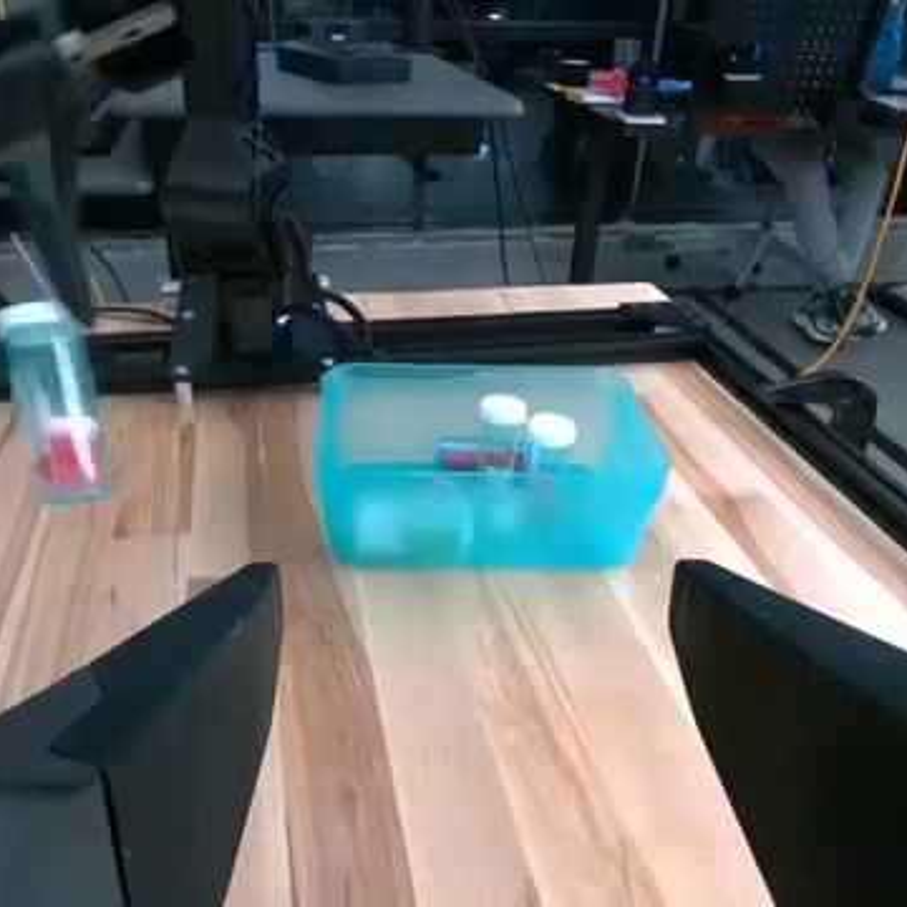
Relative to the gripper's current aim, how far over and up or down is the bottle at x=36, y=328 (cm)? Number only. Use signs: + is right and up.
=> -12.2, 0.6
Ignoring left-right and up-down, how far ahead of the fingers along the gripper's pointing direction is the bottle at x=36, y=328 (cm)? Number only.
=> 14.4
Lateral offset, tool tip to the teal bin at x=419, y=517 (cm)? Number only. Use signs: + is right.
=> -0.6
Where is the cap at x=553, y=429 left-right relative to the gripper fingers, and how far (cm)? Number only. Positive means right.
=> 6.6
Estimate how much forward motion is left before the fingertips draw even with the teal bin. Measure in cm. Number only.
=> 28.3
